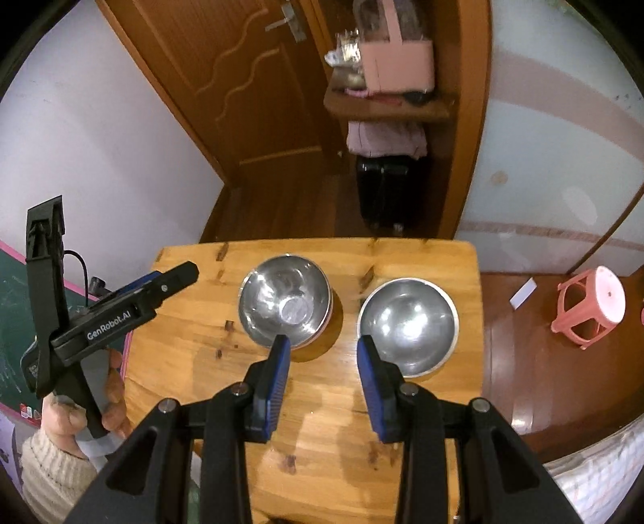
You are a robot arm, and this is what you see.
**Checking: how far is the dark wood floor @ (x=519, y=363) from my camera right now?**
Maybe 29.2 inches.

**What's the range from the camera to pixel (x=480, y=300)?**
It's 11.5 inches away.

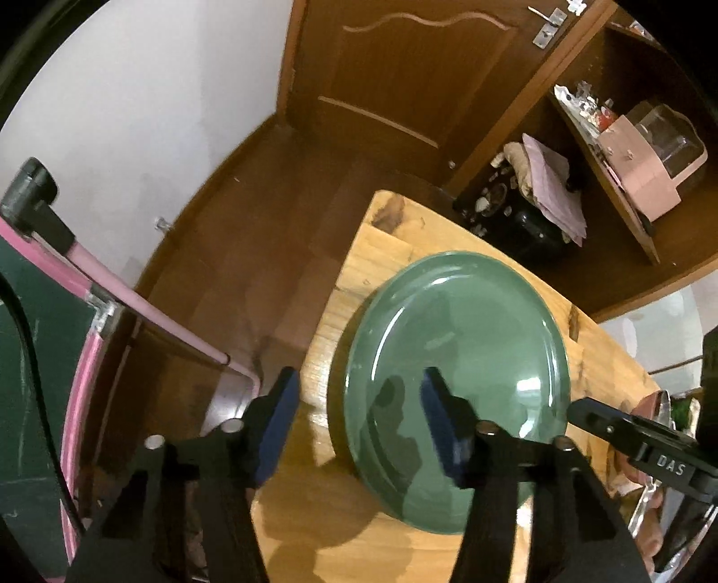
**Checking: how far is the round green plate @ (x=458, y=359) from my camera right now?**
Maybe 6.2 inches.

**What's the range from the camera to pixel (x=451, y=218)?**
It's 44.6 inches away.

